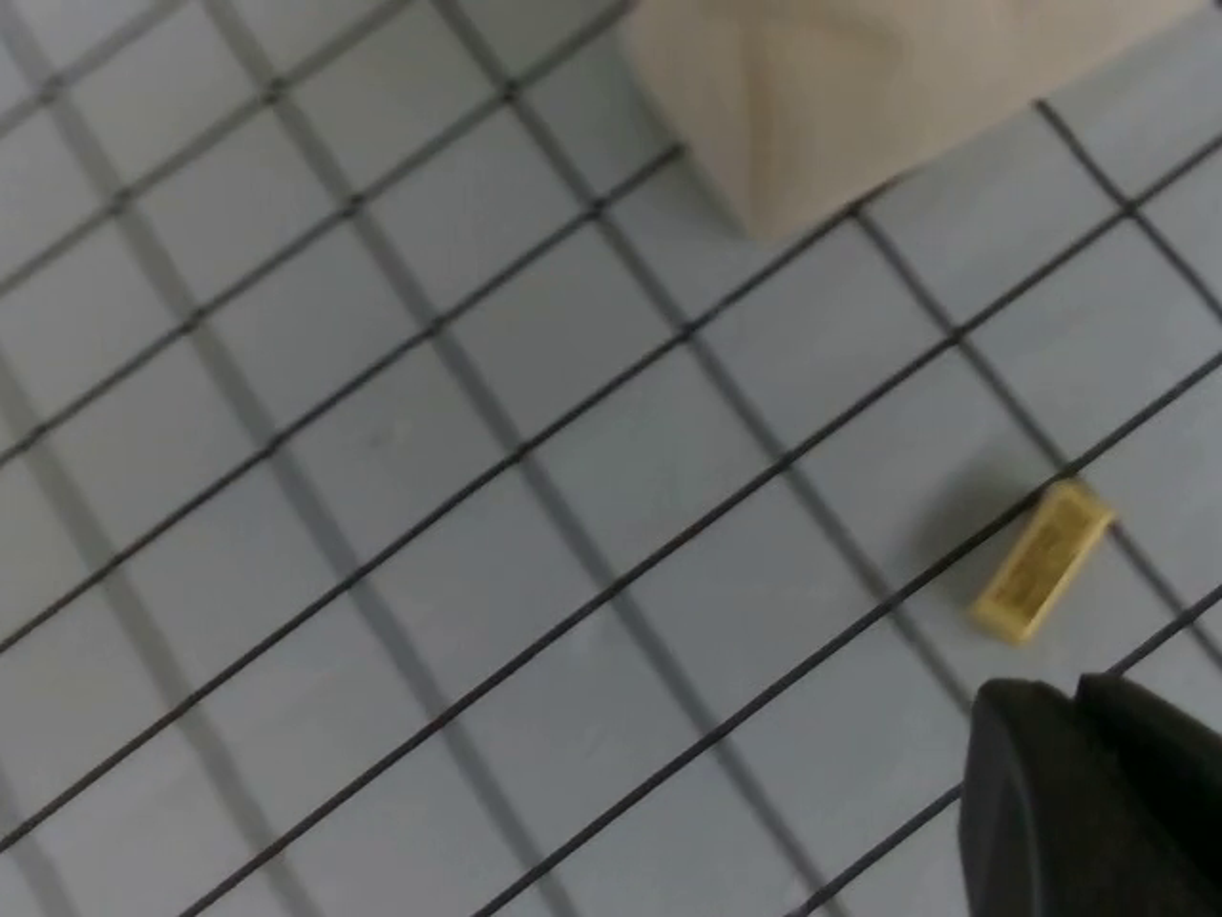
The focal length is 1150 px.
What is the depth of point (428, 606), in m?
0.295
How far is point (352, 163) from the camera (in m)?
0.323
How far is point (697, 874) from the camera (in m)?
0.273
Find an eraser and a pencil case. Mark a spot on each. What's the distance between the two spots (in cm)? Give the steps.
Eraser: pixel (1041, 558), depth: about 25.8 cm
Pencil case: pixel (841, 96), depth: about 25.3 cm
Difference in the image plane: about 11.1 cm
Depth difference = 25.8 - 25.3 = 0.5 cm
Total distance = sqrt(difference in the image plane^2 + depth difference^2) = sqrt(11.1^2 + 0.5^2) = 11.1 cm
